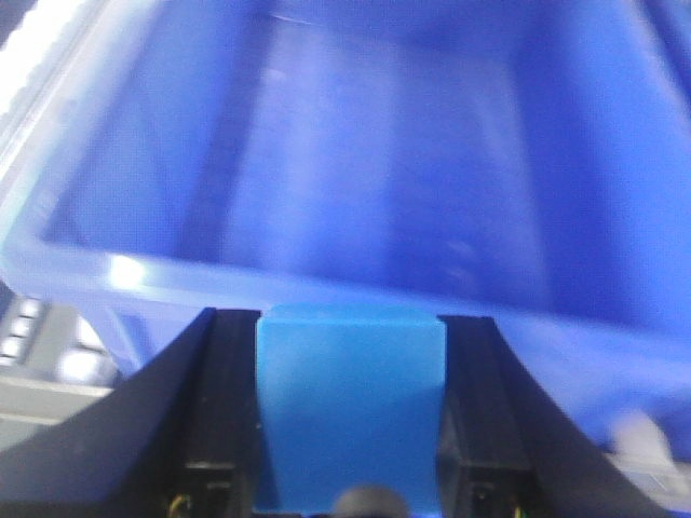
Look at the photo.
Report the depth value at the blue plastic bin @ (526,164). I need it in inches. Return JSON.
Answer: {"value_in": 21}
